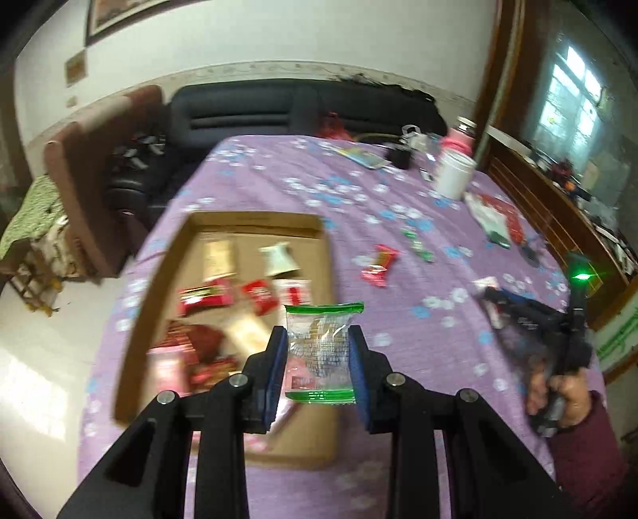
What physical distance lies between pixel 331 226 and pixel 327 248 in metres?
0.09

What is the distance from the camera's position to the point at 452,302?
310 millimetres

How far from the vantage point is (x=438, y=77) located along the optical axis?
121.4 centimetres

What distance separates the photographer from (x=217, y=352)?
0.23m

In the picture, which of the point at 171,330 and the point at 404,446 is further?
the point at 171,330

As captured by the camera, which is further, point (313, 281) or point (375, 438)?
point (313, 281)

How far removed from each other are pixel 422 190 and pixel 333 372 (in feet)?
1.70

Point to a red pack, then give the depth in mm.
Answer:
(379, 266), 322 mm

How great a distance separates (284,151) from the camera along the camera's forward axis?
56.9 cm

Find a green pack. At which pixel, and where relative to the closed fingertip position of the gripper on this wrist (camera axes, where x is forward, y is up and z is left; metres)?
(419, 246), offset (0.238, 0.071, -0.164)

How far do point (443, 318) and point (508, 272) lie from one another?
0.22m

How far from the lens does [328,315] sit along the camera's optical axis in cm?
13.4

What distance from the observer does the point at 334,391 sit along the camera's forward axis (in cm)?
10.8

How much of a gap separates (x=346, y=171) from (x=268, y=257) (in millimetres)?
321

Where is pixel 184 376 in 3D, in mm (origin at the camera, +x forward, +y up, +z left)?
(190, -101, 124)

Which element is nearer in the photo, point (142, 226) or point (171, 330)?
point (171, 330)

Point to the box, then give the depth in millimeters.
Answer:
(160, 276), 255 millimeters

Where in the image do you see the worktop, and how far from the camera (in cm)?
[259, 188], 43.9 cm

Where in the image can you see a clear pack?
[322,351]

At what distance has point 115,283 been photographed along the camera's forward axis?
1092mm

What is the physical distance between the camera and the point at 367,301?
0.981 ft

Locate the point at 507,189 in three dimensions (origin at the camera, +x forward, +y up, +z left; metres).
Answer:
(1.016, 0.440, -1.063)
